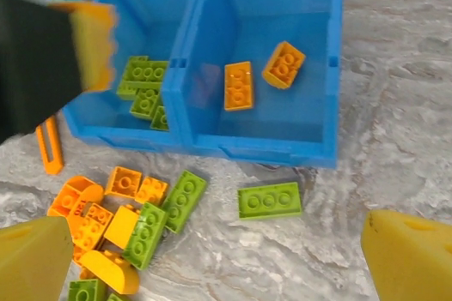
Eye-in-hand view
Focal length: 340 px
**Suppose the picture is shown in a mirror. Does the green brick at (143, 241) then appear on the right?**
Yes.

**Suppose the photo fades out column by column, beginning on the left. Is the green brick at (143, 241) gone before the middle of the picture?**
Yes.

